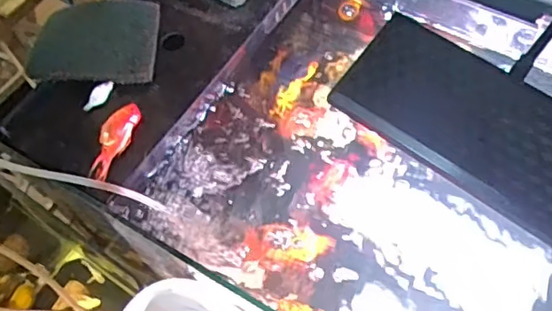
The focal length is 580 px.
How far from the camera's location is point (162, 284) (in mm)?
418

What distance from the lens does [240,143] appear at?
473 mm

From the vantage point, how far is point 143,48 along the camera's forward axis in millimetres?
485

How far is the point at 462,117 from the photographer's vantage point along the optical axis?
344 mm

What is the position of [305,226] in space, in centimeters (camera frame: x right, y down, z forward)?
(2.2, 5.3, 43.4)

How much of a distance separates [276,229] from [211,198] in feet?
0.196

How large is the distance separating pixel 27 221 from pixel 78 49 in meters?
0.218

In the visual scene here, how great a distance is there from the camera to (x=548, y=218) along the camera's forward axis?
32.0cm

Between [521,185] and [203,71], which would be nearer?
[521,185]

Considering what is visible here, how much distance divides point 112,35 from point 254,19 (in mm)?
122

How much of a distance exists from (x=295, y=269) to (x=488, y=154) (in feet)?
0.528

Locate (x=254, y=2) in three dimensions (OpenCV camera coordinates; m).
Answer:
(-0.019, -0.138, 0.512)

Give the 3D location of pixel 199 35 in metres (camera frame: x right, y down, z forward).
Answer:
(-0.067, -0.106, 0.507)

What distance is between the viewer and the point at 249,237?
0.434 metres

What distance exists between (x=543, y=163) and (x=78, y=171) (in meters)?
0.334

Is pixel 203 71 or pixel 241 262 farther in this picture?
pixel 203 71

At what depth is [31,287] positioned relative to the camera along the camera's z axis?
59.5cm

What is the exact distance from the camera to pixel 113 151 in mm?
441

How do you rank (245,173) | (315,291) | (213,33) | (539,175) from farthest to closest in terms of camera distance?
(213,33)
(245,173)
(315,291)
(539,175)

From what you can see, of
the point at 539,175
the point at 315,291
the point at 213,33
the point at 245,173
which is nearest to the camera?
the point at 539,175

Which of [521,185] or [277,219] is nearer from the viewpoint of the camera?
[521,185]

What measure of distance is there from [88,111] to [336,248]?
0.739ft

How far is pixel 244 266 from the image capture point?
422 mm
